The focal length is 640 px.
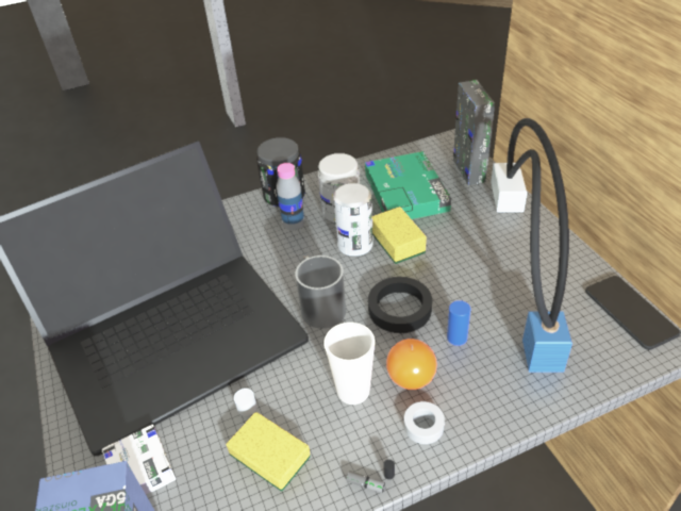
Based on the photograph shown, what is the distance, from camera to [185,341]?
3.395 ft

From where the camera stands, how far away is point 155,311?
1.09m

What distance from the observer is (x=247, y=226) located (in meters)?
1.25

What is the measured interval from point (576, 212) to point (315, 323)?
65.2cm

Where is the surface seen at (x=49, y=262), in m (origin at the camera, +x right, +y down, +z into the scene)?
(-0.464, 0.011, 1.025)

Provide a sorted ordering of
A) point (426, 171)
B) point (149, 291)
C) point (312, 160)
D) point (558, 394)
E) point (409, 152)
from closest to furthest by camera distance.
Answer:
point (558, 394) → point (149, 291) → point (426, 171) → point (409, 152) → point (312, 160)

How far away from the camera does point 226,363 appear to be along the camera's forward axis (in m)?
1.00

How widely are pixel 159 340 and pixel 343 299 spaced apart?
1.001ft

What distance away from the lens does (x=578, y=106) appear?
124.4cm

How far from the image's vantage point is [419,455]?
87.9cm

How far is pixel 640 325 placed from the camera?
3.313ft

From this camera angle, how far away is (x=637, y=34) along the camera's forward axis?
105.4 cm

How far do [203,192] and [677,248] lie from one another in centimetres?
83.4

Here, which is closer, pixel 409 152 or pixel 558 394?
pixel 558 394

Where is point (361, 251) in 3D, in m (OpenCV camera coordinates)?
(0.038, -0.007, 1.165)

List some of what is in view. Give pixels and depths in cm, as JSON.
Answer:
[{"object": "cup", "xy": [350, 372], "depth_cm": 87.8}, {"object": "box", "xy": [143, 458], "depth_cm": 87.0}, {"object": "sponge", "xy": [398, 235], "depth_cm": 114.7}, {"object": "jar", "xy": [272, 161], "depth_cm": 121.3}]

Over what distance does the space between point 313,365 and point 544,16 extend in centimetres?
81.3

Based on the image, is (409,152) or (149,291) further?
(409,152)
